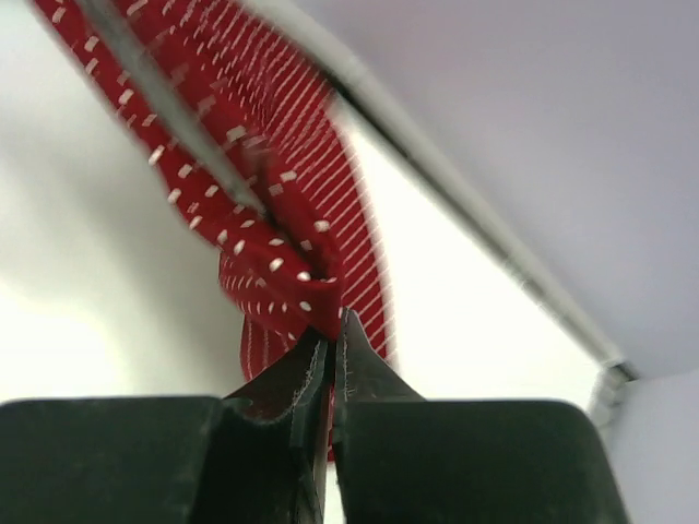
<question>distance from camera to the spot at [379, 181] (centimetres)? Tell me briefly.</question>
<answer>Approximately 51.1 centimeters.</answer>
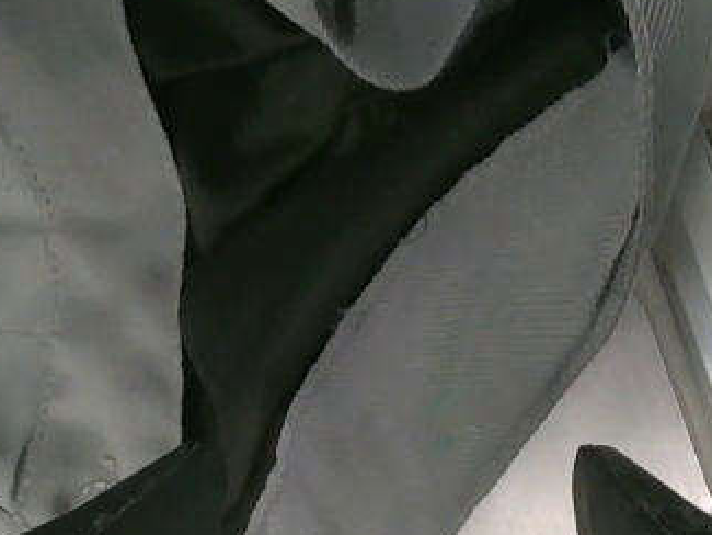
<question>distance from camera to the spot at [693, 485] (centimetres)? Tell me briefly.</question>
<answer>Approximately 17.2 centimeters.</answer>
